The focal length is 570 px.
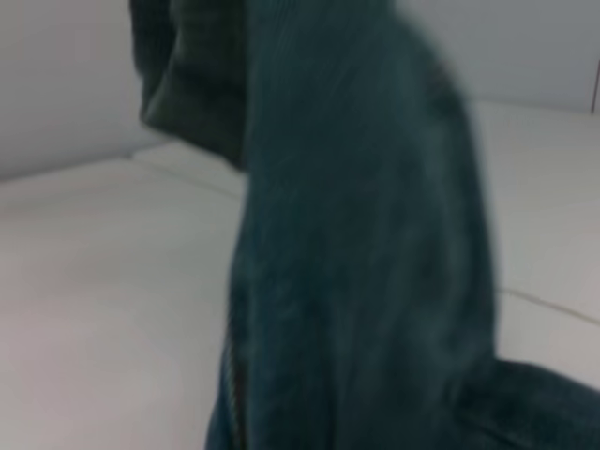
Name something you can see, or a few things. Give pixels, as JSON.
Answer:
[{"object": "raised denim", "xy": [356, 244]}]

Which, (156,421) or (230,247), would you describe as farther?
(230,247)

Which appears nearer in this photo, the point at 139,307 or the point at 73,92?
the point at 139,307

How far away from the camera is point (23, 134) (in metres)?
0.701

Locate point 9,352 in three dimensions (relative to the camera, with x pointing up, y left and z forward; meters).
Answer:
(-0.078, 0.183, 0.355)

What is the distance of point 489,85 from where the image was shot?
3.409ft

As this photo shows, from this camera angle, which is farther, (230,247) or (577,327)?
(230,247)

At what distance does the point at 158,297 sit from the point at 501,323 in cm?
23.7

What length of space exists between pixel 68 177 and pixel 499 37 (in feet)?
2.428

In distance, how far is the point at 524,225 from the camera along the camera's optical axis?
20.63 inches

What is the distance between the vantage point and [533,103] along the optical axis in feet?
3.281

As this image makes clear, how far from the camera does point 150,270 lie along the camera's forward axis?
0.462 meters

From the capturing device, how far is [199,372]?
12.84 inches

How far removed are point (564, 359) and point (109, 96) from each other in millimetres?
647

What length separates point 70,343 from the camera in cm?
36.1

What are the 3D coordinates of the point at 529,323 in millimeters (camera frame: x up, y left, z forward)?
(-63, -143, 367)

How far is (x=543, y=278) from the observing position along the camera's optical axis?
1.389 feet

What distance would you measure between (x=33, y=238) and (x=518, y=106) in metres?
0.831
